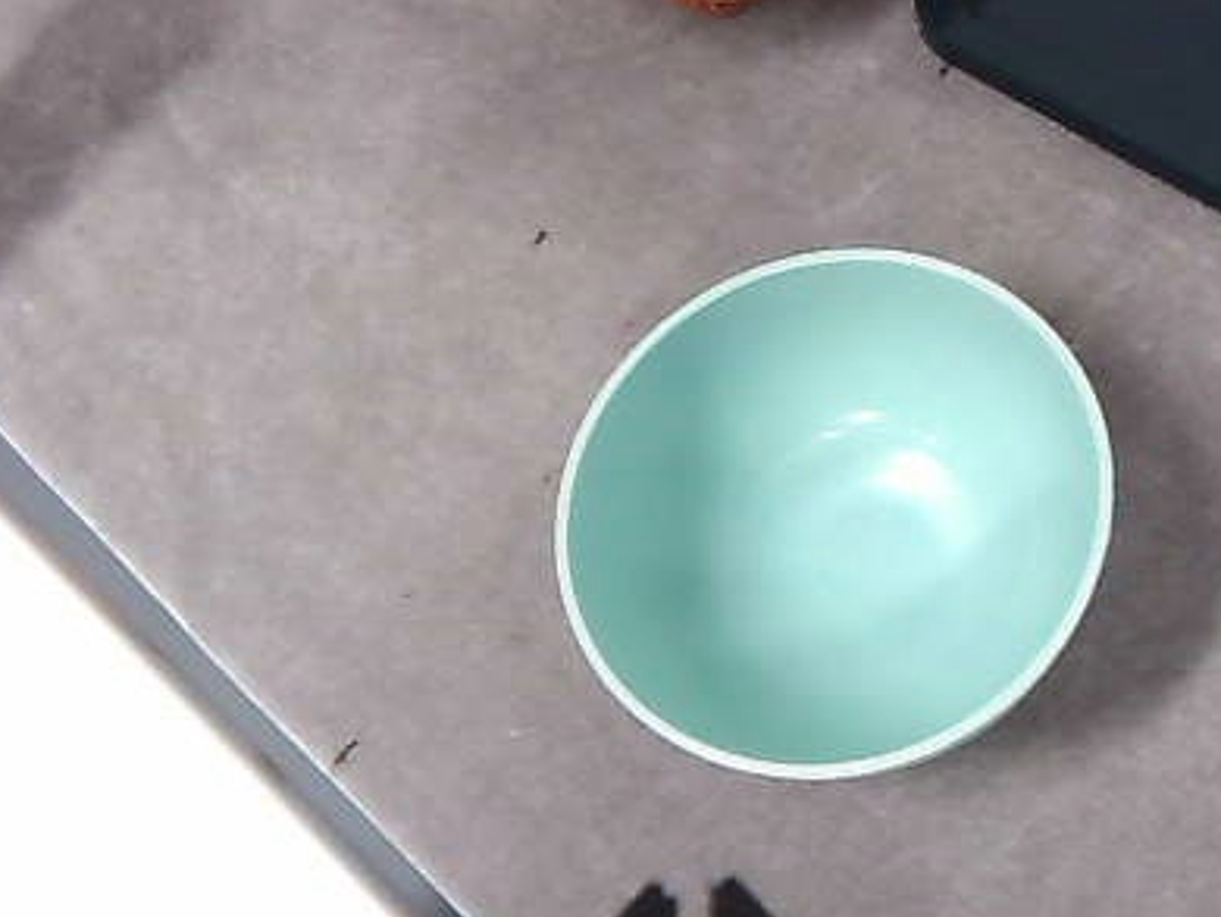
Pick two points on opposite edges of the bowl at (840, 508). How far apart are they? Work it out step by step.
Real size: about 12.4 cm
Opposite edges: (633, 718), (1039, 313)
Size in the image = sqrt((1039 - 633)^2 + (718 - 313)^2) = 573 px
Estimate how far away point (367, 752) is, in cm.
37.6
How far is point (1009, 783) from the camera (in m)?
0.32
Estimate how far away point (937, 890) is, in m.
0.32
